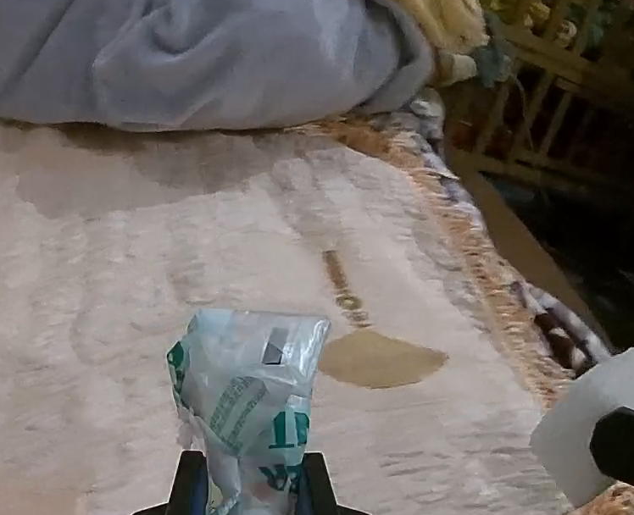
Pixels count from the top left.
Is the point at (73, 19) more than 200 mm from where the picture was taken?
yes
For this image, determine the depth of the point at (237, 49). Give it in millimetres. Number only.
326
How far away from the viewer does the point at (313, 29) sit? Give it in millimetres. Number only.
350
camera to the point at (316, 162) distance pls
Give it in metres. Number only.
0.388
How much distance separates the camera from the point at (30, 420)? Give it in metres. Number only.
0.198
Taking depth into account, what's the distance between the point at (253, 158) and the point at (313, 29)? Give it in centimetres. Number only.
10.7
